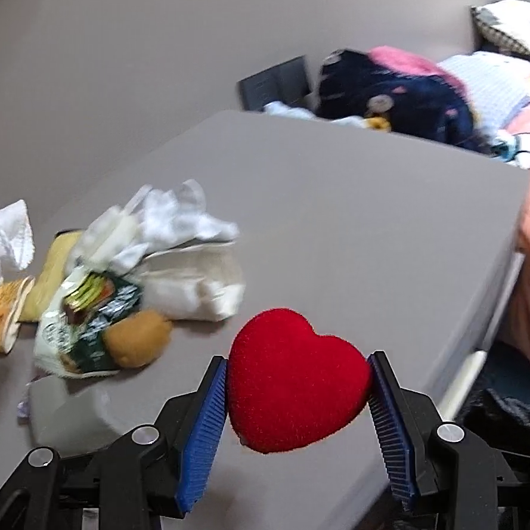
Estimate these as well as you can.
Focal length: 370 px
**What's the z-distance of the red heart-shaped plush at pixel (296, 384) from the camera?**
105 mm

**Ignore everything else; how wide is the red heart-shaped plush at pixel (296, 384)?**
42 mm

